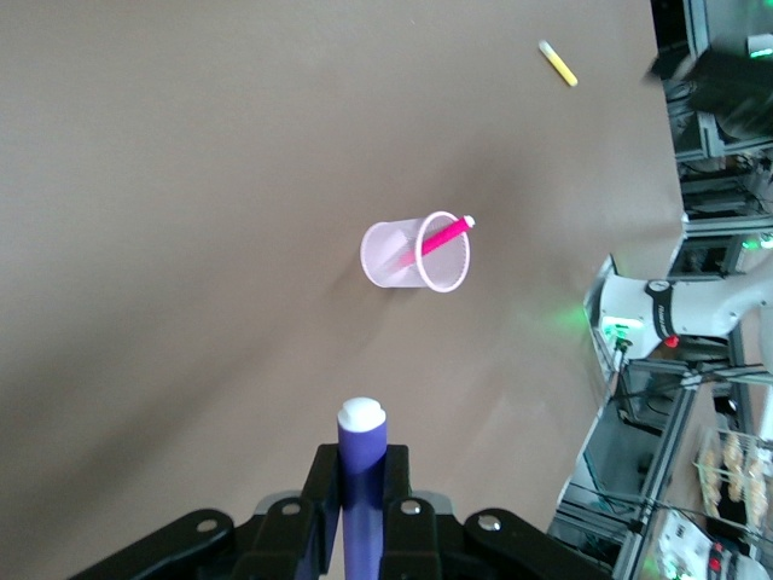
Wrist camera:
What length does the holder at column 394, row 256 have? Roughly 5.2 inches
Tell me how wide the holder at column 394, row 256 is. Roughly 3.2 inches
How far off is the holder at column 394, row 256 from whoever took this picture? Roughly 21.2 inches
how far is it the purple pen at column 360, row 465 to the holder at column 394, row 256 Roughly 16.0 inches
